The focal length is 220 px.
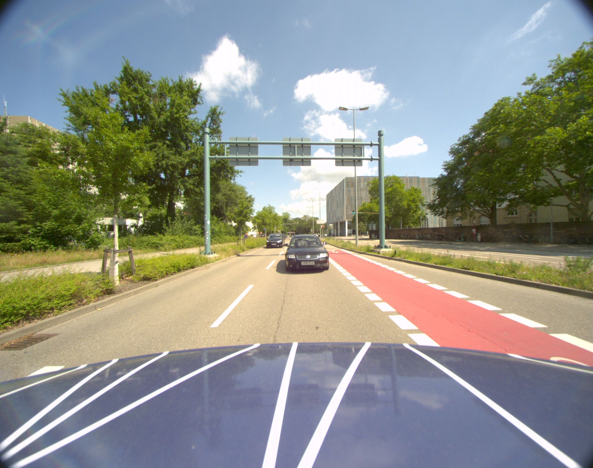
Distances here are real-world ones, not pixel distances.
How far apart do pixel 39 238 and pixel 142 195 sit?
11.3 meters

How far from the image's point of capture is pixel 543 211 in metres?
29.2

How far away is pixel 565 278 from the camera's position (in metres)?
5.55

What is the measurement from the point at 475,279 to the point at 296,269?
566 cm

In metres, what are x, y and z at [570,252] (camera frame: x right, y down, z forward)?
(20.30, 1.39, 16.04)

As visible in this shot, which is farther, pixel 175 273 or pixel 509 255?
pixel 509 255

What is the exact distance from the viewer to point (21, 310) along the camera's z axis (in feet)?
12.1

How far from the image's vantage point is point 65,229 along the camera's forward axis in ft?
41.6

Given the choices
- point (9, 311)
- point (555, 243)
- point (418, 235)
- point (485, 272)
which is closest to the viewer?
point (9, 311)

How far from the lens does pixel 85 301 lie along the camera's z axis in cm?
494

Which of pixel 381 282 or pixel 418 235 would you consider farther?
pixel 418 235

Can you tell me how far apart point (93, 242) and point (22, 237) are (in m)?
2.90

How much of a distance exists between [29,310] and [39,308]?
26cm

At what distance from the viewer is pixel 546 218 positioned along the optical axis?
1140 inches

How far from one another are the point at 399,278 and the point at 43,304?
8705 mm

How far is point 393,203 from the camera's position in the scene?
165ft

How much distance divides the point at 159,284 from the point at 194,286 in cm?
118

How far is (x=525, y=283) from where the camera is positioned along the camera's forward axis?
5516 mm

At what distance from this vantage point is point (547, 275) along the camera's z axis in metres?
6.32

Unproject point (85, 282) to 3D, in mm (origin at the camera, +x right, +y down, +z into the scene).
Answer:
(-5311, 1224, 5396)

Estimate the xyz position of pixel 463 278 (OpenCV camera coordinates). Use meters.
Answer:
(5.36, 1.43, 6.95)

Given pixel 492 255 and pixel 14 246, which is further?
pixel 492 255

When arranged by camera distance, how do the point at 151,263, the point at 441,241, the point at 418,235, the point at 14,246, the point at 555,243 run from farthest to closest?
1. the point at 418,235
2. the point at 441,241
3. the point at 555,243
4. the point at 14,246
5. the point at 151,263
